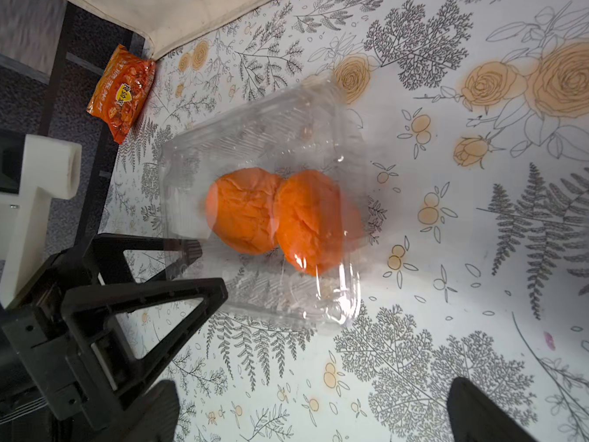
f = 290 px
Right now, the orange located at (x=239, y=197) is 161 mm from the gripper tips.
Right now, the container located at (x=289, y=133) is 228 mm from the gripper tips.
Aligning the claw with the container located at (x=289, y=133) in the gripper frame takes 21 mm to the left and 38 mm up.
